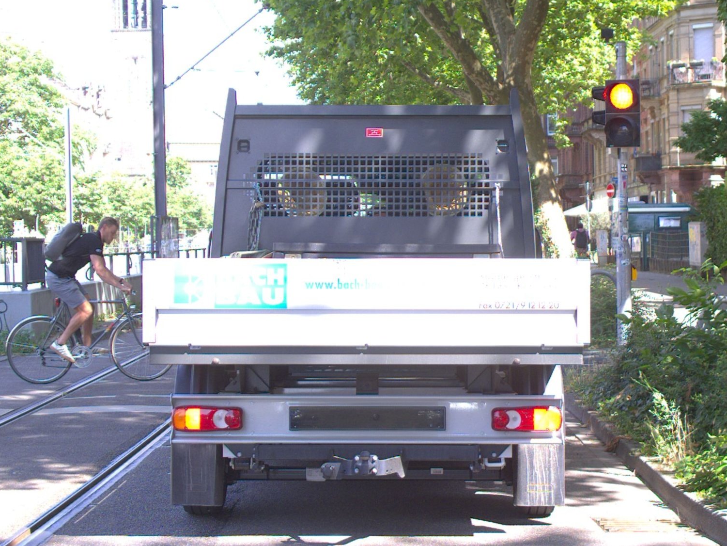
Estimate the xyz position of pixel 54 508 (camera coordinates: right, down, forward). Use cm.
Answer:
(-175, 132, 940)

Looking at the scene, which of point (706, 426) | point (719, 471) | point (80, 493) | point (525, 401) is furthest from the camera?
point (706, 426)

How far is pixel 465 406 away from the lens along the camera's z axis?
8093 mm

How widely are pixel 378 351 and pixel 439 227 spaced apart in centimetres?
252

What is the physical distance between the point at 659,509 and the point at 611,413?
380 centimetres

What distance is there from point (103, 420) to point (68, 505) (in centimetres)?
425

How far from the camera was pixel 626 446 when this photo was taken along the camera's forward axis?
11.4m

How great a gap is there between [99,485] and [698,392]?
4.22 metres

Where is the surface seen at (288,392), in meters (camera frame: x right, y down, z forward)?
(-0.41, 0.66, 9.20)

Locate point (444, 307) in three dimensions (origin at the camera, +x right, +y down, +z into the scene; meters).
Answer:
(0.37, 0.16, 7.67)

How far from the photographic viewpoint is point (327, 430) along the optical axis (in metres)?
8.14

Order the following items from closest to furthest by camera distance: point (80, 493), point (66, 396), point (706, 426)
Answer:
point (80, 493) < point (706, 426) < point (66, 396)

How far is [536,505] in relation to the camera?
8.50 meters

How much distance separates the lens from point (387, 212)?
10.1 metres

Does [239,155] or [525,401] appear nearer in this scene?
[525,401]

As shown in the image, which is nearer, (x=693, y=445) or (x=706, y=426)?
(x=693, y=445)

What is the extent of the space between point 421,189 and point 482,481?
2022 millimetres

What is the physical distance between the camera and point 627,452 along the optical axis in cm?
1137

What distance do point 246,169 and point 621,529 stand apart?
318 cm

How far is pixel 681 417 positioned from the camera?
33.1ft

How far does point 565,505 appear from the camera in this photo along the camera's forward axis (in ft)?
27.9

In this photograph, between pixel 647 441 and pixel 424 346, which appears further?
pixel 647 441

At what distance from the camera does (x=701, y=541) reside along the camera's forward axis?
8323 millimetres
